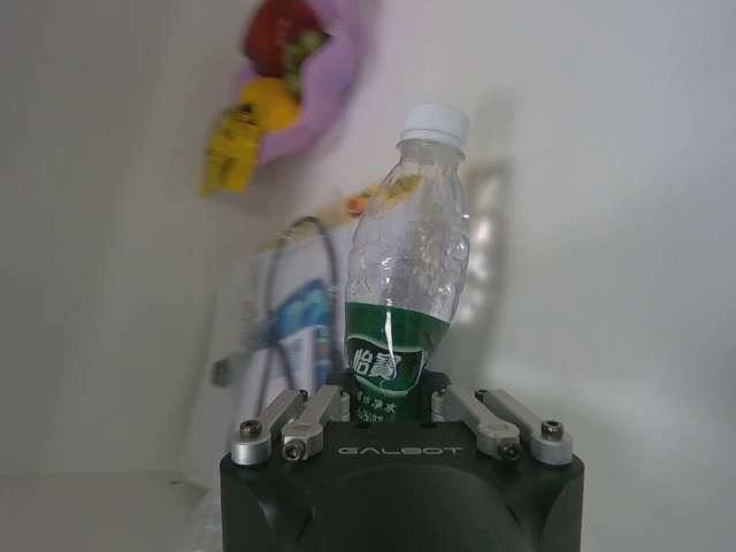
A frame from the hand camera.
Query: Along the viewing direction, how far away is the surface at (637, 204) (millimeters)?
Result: 187 mm
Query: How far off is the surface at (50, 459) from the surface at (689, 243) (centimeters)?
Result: 52 cm
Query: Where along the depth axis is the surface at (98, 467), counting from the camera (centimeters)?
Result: 44 cm
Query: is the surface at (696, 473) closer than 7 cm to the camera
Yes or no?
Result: No
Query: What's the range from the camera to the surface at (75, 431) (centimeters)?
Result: 43 cm
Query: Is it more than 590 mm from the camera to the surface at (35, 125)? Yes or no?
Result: No
